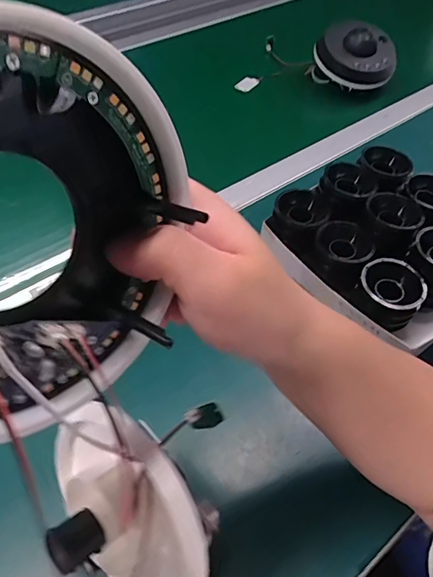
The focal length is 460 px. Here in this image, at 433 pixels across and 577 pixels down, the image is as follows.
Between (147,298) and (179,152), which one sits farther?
(147,298)

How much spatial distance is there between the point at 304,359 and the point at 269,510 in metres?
0.224

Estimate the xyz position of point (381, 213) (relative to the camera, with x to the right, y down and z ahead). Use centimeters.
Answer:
(17.4, -7.9, 48.4)

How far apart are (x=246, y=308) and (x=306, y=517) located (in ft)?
0.888

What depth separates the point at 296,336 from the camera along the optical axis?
210 mm

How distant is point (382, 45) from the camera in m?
0.740

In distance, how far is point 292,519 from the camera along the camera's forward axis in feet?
1.255

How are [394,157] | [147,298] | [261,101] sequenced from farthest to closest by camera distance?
[261,101]
[394,157]
[147,298]

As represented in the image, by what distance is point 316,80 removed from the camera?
0.786m

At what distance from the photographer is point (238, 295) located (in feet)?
0.603

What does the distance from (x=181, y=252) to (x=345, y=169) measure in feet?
1.266

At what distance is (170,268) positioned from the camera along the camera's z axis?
0.592 ft

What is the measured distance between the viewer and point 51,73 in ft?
0.476

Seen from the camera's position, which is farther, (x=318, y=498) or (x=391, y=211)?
(x=391, y=211)

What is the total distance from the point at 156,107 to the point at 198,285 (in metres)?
0.067

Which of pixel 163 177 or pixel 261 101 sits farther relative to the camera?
pixel 261 101

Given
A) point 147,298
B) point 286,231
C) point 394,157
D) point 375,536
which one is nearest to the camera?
point 147,298

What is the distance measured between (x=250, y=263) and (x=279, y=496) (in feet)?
0.904

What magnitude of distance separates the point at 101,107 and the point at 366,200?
36.4cm

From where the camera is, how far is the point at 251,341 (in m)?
0.202

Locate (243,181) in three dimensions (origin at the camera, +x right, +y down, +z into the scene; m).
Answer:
(0.050, -0.199, 0.859)

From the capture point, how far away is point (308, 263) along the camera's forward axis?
46.2cm

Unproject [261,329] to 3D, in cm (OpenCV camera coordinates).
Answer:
(1.9, 1.8, 19.8)
